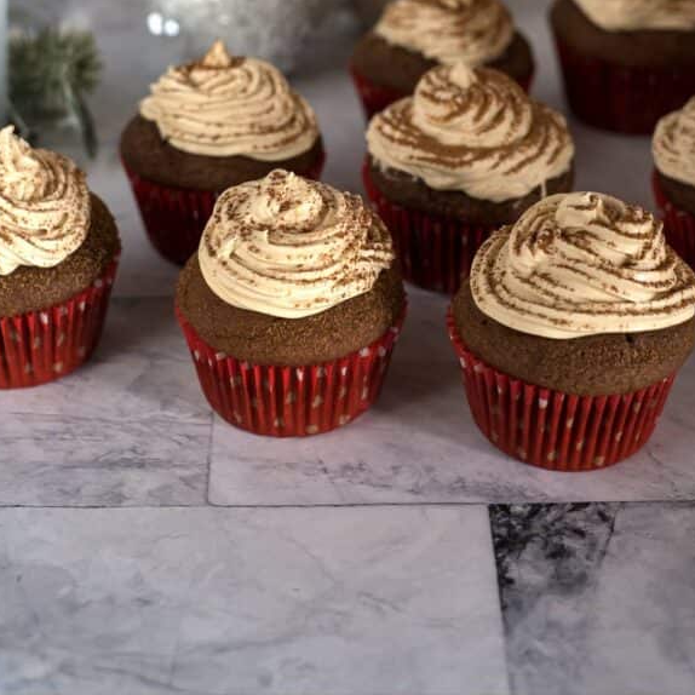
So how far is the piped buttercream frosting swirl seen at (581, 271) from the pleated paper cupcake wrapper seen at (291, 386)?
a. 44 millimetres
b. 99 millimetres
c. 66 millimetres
b
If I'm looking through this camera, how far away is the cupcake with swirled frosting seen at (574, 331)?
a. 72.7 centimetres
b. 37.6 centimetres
a
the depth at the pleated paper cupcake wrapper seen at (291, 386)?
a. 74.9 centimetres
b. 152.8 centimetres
a
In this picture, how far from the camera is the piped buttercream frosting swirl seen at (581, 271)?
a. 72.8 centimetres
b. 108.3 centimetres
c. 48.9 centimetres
a
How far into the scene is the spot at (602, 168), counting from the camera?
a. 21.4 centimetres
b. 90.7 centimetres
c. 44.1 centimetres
b
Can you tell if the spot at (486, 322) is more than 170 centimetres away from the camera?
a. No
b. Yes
a
